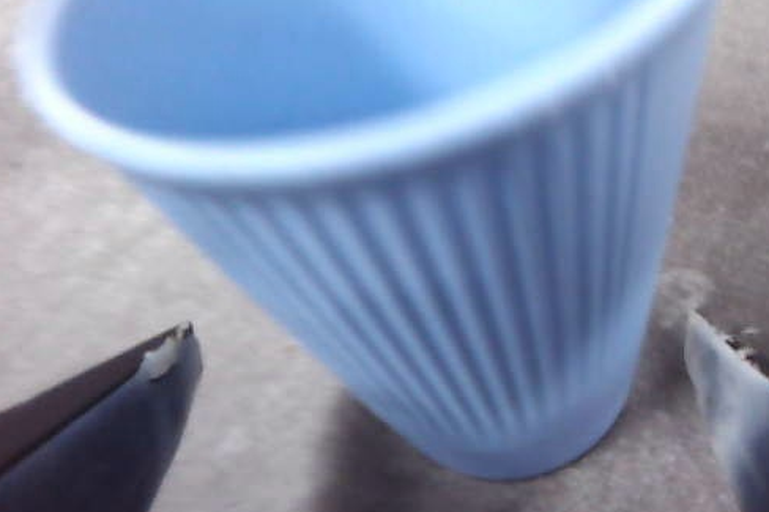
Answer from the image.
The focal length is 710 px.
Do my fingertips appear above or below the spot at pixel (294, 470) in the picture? above
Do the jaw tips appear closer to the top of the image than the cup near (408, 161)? no
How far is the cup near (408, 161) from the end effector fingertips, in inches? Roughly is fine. approximately 3in
